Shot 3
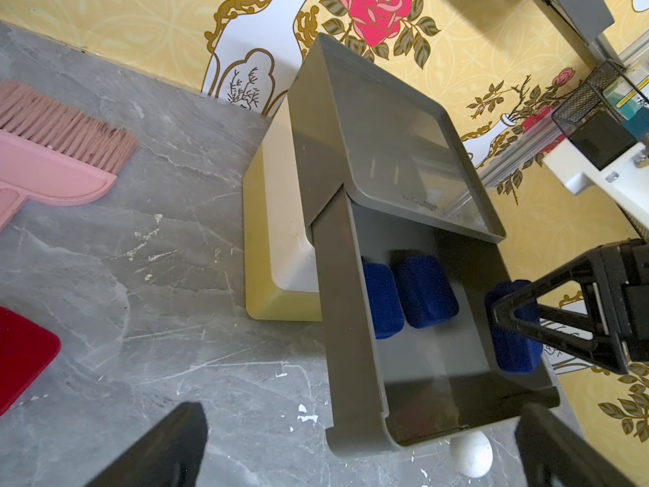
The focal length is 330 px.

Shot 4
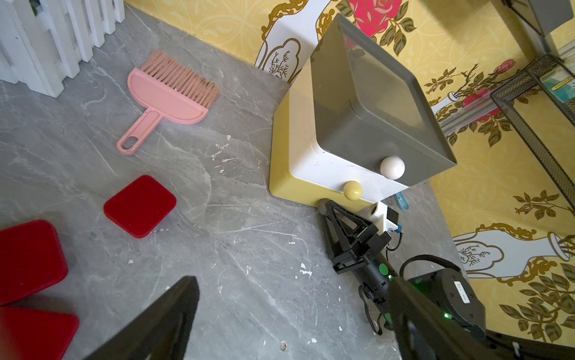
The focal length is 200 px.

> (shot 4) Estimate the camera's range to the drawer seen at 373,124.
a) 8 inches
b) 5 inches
a)
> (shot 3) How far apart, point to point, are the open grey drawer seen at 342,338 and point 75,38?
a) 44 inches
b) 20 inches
b)
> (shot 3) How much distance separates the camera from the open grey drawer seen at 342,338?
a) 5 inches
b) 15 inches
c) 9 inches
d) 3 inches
c)
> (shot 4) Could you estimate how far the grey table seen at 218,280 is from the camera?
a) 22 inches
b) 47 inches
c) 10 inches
c)
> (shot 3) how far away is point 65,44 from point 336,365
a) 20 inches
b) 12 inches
a)
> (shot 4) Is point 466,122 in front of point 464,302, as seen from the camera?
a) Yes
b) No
b)
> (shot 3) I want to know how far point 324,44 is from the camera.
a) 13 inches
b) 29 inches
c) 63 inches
a)
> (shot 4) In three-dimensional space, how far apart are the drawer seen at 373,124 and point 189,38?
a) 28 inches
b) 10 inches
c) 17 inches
c)
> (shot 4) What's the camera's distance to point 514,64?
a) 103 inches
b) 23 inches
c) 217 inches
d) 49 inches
b)
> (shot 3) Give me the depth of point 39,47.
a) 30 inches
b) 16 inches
b)
